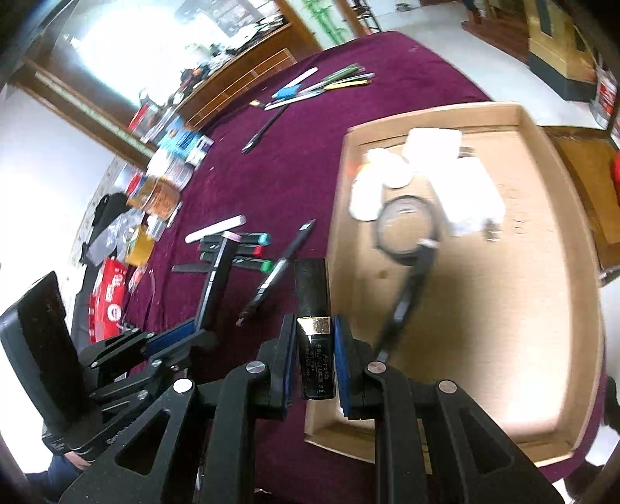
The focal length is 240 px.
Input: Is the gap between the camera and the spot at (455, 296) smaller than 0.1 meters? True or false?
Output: false
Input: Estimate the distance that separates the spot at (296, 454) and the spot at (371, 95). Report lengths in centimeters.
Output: 47.9 centimeters
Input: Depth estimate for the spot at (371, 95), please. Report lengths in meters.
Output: 0.303 meters
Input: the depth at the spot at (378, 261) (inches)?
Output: 8.0 inches
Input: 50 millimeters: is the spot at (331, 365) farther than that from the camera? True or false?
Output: true
